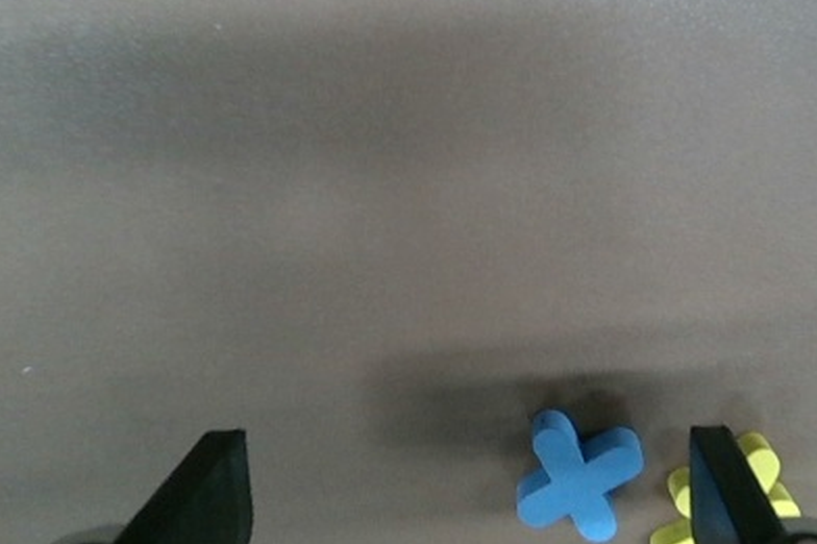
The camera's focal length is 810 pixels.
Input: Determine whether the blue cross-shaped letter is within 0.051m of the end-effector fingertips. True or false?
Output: True.
